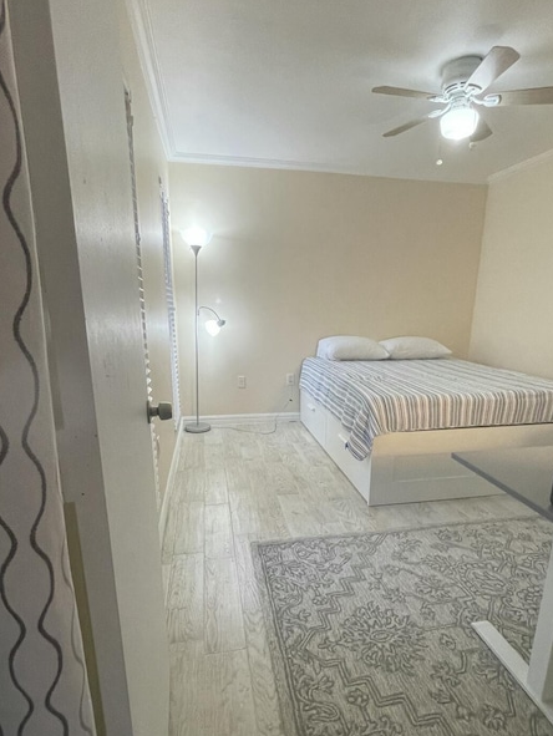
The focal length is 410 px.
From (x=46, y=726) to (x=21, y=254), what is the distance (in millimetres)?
474

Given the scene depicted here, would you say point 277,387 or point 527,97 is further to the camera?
point 277,387

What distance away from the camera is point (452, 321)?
14.3 feet

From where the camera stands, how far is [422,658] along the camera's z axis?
1.30 meters

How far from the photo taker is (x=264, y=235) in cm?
401

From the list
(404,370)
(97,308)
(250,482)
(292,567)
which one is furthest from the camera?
(404,370)

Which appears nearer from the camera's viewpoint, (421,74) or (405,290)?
(421,74)

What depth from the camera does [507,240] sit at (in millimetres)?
3945

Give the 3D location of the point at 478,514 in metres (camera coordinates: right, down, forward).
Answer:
(1.23, 0.90, 2.32)

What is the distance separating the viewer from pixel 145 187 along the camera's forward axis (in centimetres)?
212

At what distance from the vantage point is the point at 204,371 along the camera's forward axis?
406 cm

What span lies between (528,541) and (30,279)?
8.13 feet

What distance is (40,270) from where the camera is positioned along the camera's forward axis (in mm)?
478

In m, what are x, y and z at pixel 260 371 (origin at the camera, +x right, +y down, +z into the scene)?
(-0.14, 0.08, 4.13)

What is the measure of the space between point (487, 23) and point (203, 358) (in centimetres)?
297

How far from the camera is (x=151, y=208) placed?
226cm

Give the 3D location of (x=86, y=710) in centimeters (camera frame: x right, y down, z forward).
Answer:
(-21, 38, 42)

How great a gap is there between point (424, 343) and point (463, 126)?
200 cm

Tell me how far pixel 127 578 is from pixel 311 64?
8.61 feet

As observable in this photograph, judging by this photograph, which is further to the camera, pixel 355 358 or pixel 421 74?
pixel 355 358

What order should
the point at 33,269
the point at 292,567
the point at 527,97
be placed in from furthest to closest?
the point at 527,97 > the point at 292,567 > the point at 33,269

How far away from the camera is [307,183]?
4020 millimetres

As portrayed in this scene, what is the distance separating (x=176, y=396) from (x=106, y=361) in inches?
107
